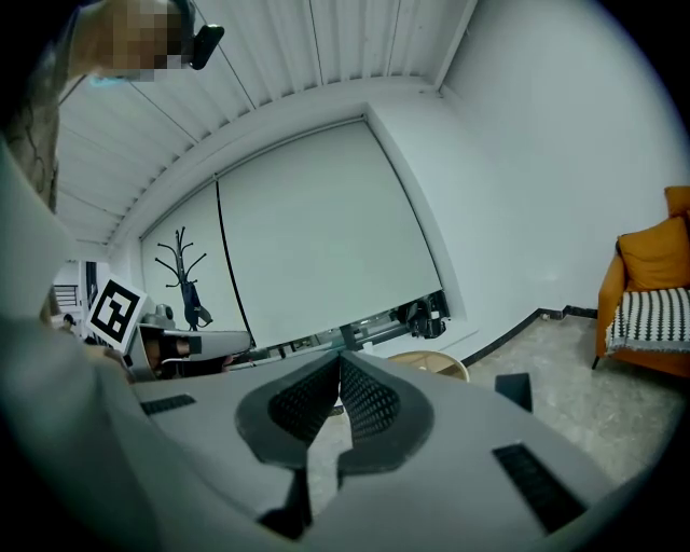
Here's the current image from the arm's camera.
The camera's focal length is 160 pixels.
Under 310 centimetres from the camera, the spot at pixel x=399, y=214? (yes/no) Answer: Yes.
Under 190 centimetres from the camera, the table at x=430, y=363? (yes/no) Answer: Yes.
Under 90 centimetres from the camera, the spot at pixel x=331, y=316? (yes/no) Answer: No.
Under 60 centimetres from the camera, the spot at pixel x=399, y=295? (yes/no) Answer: No.
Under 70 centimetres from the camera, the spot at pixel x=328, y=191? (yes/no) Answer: No.
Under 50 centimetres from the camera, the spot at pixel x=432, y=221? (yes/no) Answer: No.
